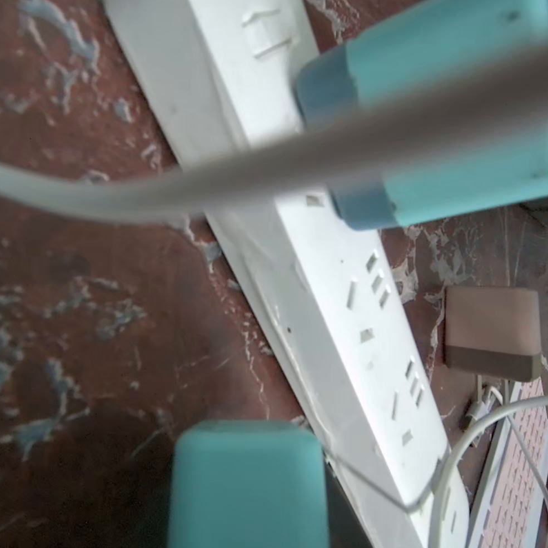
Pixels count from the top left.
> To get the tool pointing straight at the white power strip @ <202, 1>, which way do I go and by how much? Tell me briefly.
About 0.8 centimeters left and 9.6 centimeters up.
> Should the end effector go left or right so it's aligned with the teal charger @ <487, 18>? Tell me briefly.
Easy: right.
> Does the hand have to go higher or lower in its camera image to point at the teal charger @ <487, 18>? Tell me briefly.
Looks like up.
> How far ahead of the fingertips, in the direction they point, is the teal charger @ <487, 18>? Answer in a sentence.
That'd be 1.0 centimeters.
